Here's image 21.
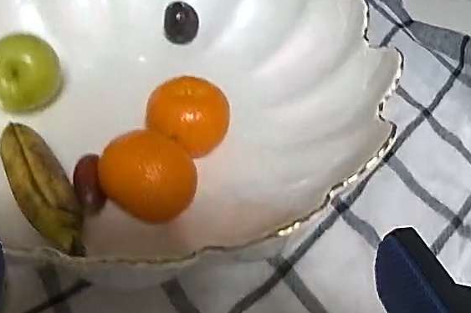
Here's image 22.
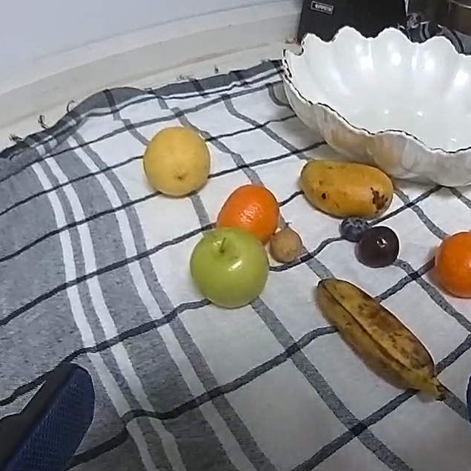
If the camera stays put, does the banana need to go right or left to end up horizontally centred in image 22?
left
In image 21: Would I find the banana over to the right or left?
left
